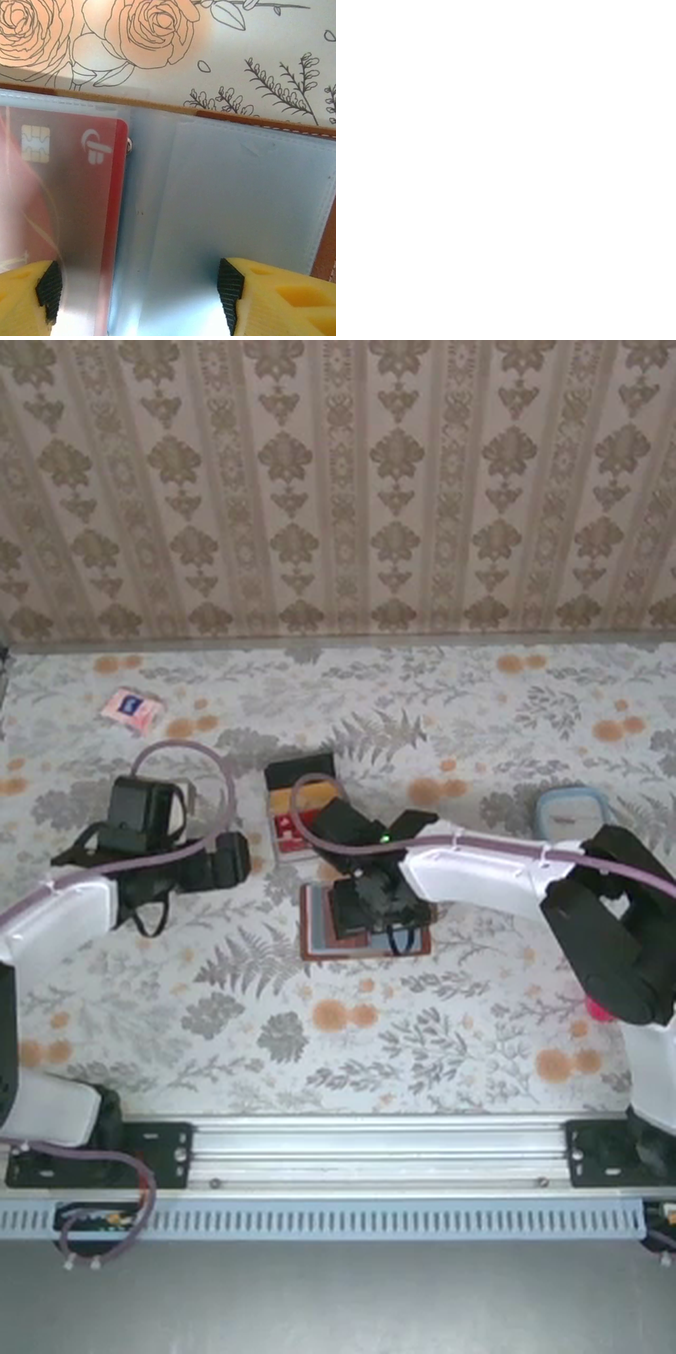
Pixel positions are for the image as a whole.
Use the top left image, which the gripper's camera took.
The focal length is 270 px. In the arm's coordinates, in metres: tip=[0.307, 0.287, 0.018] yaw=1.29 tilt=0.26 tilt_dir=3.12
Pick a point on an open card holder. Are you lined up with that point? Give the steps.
Open card holder: at (247, 197)
Spot straight below the gripper: (140, 272)
Error right in the image ≈ 0.034 m
Error up in the image ≈ 0.027 m
Image right, in the arm's axes = (cos(yaw), sin(yaw)) = (cos(1.29), sin(1.29)) = (0.277, 0.961)
Image up, in the arm's axes = (-sin(yaw), cos(yaw)) = (-0.961, 0.277)
Move = error right × image right + error up × image up = 0.034 × (0.277, 0.961) + 0.027 × (-0.961, 0.277) = (-0.017, 0.040) m
New position = tip + move = (0.307, 0.287) + (-0.017, 0.040) = (0.290, 0.327) m
Distance to move = √((-0.017)² + 0.040²) = 0.043 m
Lined up (within 0.02 m)? 0.043 ≥ 0.02, so no
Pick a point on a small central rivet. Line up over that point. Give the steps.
Small central rivet: at (129, 143)
Spot straight below the gripper: (140, 272)
Error right in the image ≈ -0.002 m
Error up in the image ≈ 0.044 m
Image right, in the arm's axes = (cos(yaw), sin(yaw)) = (cos(1.29), sin(1.29)) = (0.277, 0.961)
Image up, in the arm's axes = (-sin(yaw), cos(yaw)) = (-0.961, 0.277)
Move = error right × image right + error up × image up = -0.002 × (0.277, 0.961) + 0.044 × (-0.961, 0.277) = (-0.043, 0.010) m
New position = tip + move = (0.307, 0.287) + (-0.043, 0.010) = (0.264, 0.297) m
Distance to move = √((-0.043)² + 0.010²) = 0.044 m
Lined up to begin with (within 0.02 m)? 0.044 ≥ 0.02, so no
